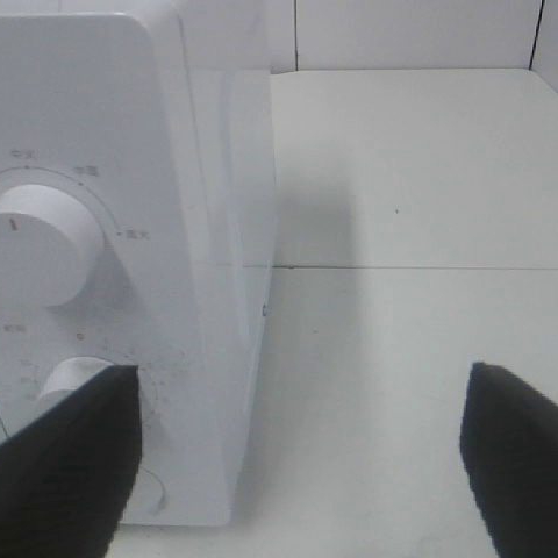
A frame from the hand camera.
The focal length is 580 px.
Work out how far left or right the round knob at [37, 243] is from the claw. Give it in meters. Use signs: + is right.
-0.078
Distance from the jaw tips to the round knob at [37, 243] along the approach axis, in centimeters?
6.7
